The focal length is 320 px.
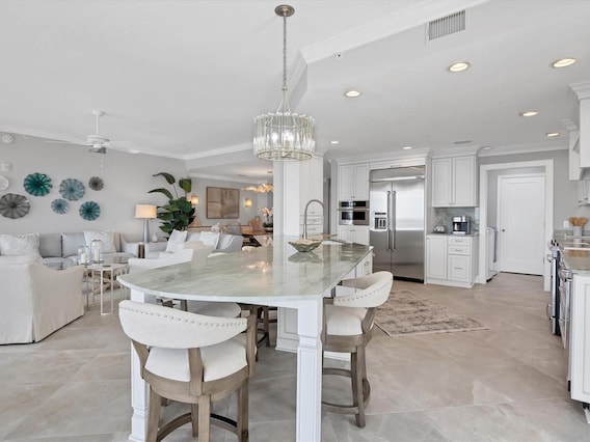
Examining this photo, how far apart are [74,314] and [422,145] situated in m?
5.30

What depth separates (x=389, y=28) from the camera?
226 cm

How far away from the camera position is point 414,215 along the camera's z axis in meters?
5.68

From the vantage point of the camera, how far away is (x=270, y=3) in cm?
209

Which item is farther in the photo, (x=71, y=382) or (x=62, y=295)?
(x=62, y=295)

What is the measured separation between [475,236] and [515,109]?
269 cm

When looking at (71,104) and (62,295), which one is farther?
(71,104)

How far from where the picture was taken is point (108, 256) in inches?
228

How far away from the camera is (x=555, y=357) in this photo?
8.87 ft

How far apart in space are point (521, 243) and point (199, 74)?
265 inches

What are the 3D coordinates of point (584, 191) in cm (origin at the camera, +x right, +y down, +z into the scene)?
(378, -39, 416)

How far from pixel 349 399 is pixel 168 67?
3.22m

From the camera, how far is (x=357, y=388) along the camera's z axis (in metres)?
1.80

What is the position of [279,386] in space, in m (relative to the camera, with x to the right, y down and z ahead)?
(-0.10, 1.16, 2.25)

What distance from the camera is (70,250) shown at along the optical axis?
5.85 meters

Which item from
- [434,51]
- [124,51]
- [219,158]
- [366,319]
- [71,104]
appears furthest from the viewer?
[219,158]

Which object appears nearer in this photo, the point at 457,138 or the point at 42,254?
the point at 457,138

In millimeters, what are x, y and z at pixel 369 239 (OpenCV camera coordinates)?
(1430, 352, 6165)

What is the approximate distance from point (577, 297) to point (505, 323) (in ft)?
6.39

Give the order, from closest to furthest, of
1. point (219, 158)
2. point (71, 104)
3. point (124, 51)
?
point (124, 51) < point (71, 104) < point (219, 158)

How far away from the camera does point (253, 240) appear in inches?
359

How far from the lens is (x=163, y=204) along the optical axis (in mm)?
7613

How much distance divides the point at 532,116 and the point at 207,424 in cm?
430
